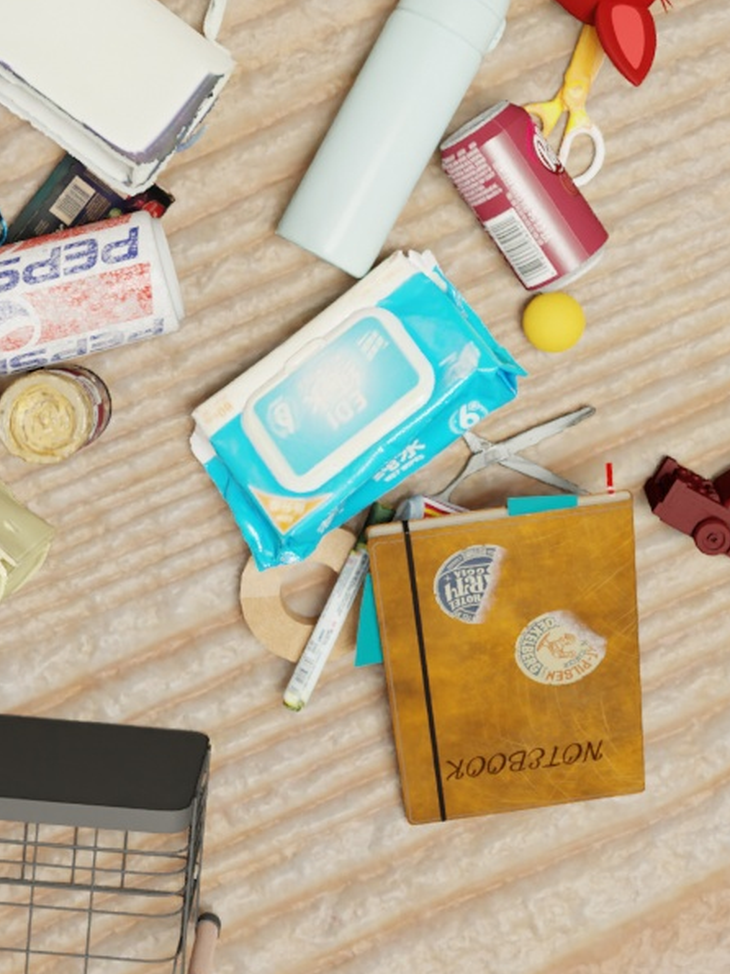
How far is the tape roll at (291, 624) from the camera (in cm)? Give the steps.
Edge pixels: (332, 530), (332, 661)
Physical size parallel to the image plane: about 8.6 cm
Size in the image = 661 - 530 = 131 px
Focal length: about 1500 px
Distance = focal length * physical size / size in the image = 1500 * 8.6 / 131 = 98.5 cm
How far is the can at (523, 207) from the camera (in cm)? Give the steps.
Edge pixels: (470, 120), (576, 278)
Physical size parallel to the image plane: about 12.0 cm
Size in the image = sqrt((576 - 470)^2 + (278 - 120)^2) = 190 px
Distance = focal length * physical size / size in the image = 1500 * 12.0 / 190 = 94.7 cm
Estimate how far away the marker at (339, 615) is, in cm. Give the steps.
Edge pixels: (393, 508), (294, 710)
Physical size parallel to the image plane: about 14.5 cm
Size in the image = sqrt((393 - 294)^2 + (710 - 508)^2) = 225 px
Distance = focal length * physical size / size in the image = 1500 * 14.5 / 225 = 96.7 cm
